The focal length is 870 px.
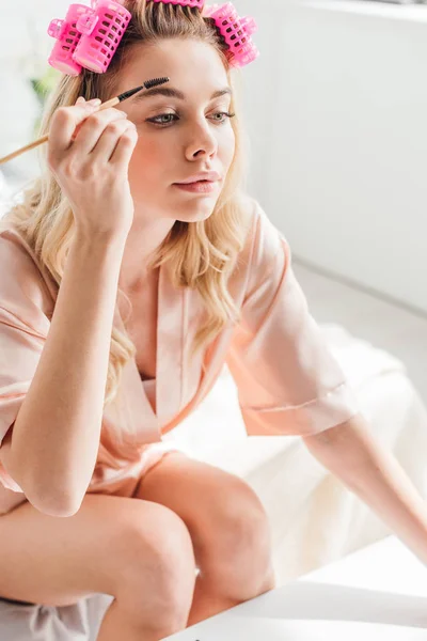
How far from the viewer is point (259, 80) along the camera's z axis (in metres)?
2.98

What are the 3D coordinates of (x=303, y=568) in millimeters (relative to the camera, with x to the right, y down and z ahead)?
(160, 439, 1539)

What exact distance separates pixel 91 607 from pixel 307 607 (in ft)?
0.97

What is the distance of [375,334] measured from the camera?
101 inches

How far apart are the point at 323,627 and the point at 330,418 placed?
0.28 m

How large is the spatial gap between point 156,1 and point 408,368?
1.57m

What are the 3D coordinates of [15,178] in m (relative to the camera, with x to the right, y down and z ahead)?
(-0.51, -0.36, 2.22)

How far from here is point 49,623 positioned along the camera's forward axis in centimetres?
111

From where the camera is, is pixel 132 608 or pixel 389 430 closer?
pixel 132 608

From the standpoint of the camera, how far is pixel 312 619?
43.4 inches

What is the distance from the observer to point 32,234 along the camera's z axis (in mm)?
1051

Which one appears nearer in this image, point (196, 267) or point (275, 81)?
point (196, 267)

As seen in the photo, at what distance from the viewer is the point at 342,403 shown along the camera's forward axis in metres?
1.21

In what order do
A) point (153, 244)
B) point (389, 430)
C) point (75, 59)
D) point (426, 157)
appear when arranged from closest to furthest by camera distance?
point (75, 59), point (153, 244), point (389, 430), point (426, 157)

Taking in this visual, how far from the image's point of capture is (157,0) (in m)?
1.01

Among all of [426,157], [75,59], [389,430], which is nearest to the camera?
[75,59]

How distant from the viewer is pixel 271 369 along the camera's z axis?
1229 mm

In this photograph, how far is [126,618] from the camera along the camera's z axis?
1.03 meters

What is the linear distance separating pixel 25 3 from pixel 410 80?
1.14 meters

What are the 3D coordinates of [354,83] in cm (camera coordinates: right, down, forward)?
(43, -73, 267)

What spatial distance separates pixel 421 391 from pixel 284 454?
2.93 feet

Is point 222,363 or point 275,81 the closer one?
point 222,363

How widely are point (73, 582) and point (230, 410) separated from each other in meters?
0.55
